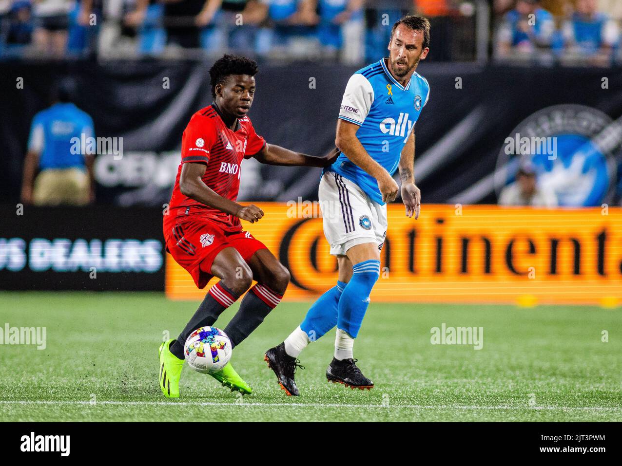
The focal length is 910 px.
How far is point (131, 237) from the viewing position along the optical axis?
37.6ft

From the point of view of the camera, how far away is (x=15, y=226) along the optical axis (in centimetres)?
1139

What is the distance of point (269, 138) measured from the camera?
12.3m

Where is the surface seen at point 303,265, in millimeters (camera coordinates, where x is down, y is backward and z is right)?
(398, -11321, -87)

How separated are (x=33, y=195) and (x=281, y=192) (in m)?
3.24

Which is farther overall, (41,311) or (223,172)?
(41,311)

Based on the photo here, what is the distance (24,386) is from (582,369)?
3.97 meters

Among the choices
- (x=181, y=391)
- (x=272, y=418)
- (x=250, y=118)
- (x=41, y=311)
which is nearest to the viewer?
(x=272, y=418)

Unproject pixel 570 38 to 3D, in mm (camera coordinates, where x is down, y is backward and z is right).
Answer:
(-2748, -12883, 3651)

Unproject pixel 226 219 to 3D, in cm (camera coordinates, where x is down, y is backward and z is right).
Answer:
(-8, -573, -53)

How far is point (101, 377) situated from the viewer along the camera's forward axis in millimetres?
6054

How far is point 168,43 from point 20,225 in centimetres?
323

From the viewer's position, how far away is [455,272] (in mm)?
11363

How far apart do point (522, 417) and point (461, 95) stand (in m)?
8.00

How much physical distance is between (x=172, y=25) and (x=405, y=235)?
440 centimetres

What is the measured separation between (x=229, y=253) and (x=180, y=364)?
2.38 ft

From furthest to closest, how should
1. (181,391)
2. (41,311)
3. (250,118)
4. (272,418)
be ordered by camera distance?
(250,118), (41,311), (181,391), (272,418)

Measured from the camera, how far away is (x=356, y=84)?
5.67 m

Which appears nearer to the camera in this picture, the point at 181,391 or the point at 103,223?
the point at 181,391

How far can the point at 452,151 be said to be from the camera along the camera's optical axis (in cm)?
1227

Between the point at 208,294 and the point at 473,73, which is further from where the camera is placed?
the point at 473,73

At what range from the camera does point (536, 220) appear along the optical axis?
11.4 meters

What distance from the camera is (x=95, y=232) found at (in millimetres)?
11412
